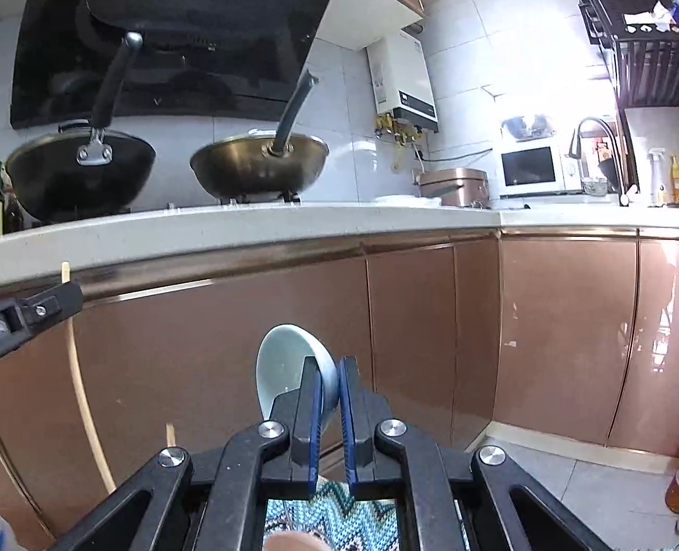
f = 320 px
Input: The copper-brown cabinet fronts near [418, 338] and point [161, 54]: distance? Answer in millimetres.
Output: 935 mm or so.
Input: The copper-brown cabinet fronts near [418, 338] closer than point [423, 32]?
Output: Yes
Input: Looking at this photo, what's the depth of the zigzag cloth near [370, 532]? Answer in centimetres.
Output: 25.1 cm.
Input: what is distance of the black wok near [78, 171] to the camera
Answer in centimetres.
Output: The camera is 35.8 cm from the black wok near [78, 171].
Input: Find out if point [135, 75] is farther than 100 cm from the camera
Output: No
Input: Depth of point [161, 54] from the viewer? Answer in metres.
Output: Estimated at 0.595 m.
